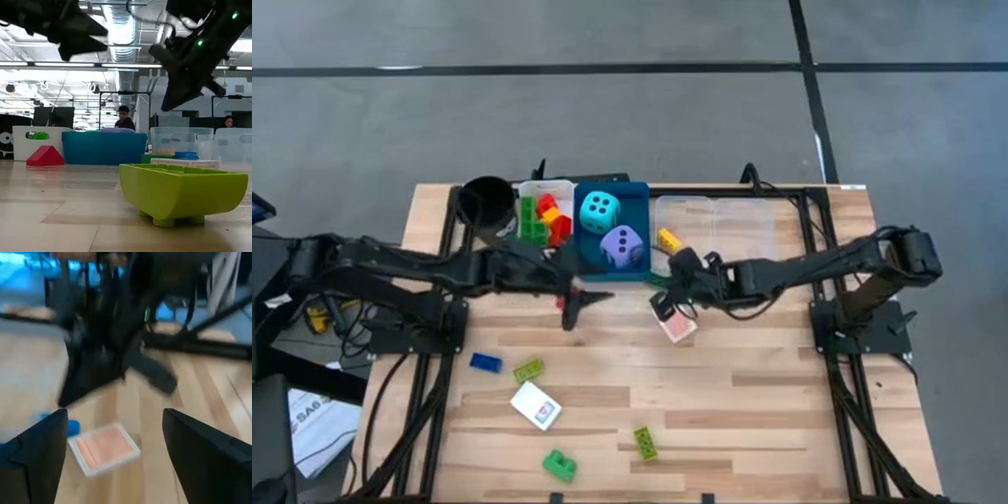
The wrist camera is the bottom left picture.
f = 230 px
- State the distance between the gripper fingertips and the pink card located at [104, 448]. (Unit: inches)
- 10.1 inches
